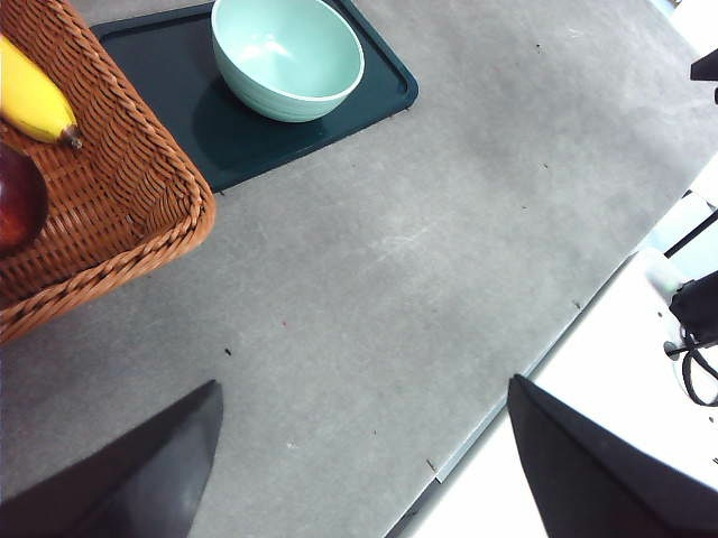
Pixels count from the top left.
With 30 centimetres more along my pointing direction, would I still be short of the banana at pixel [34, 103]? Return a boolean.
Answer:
false
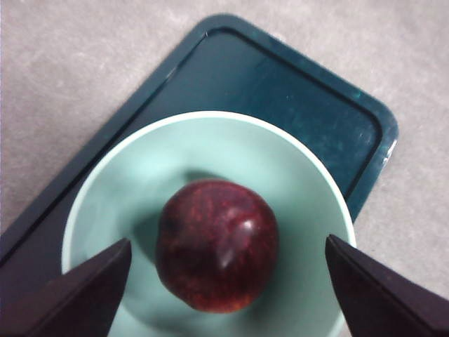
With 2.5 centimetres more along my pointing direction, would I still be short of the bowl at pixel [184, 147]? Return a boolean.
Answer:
true
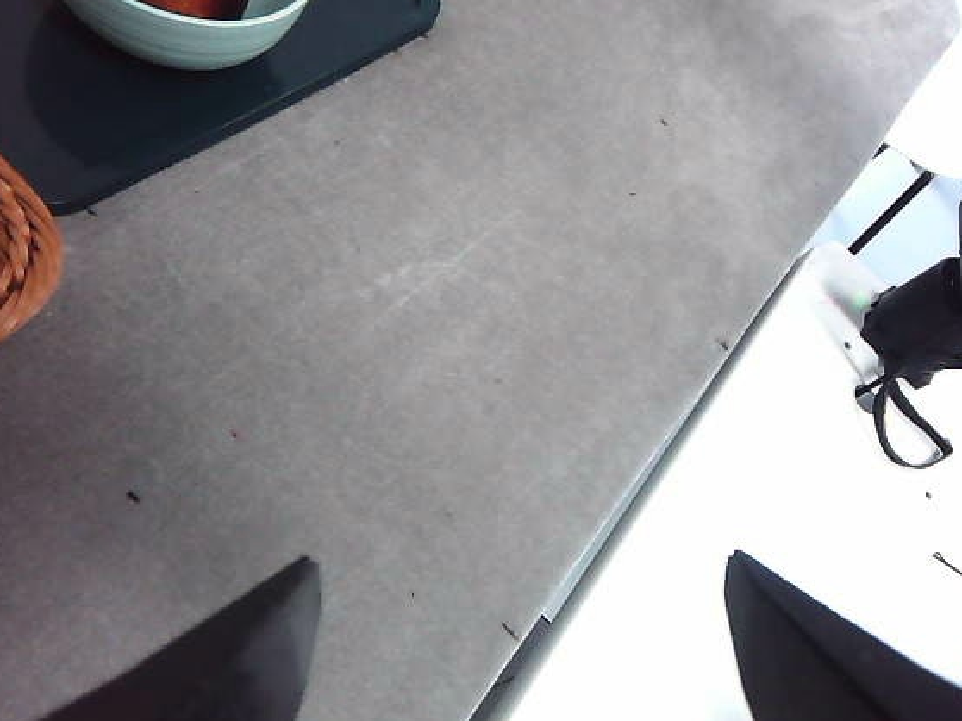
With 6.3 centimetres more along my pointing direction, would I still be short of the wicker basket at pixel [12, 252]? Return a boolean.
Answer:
true
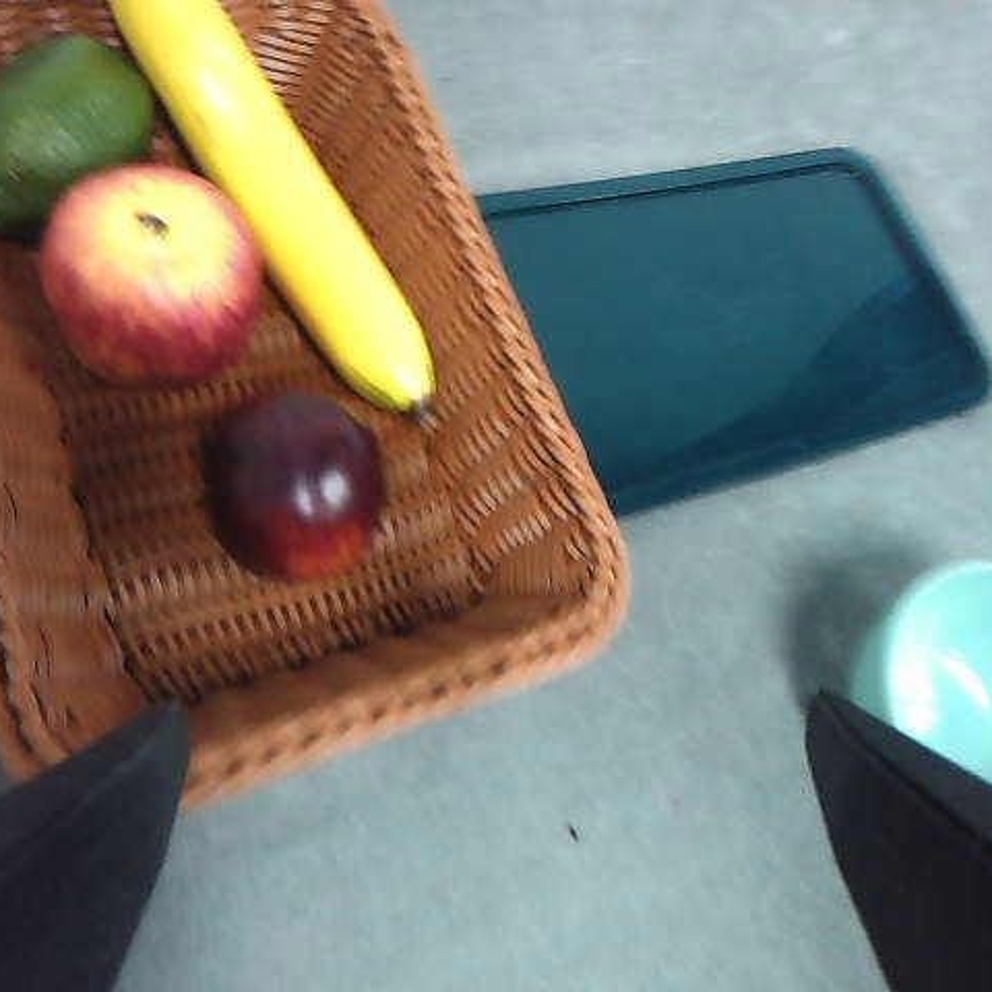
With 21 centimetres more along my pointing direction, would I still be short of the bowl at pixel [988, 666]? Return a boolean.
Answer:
true
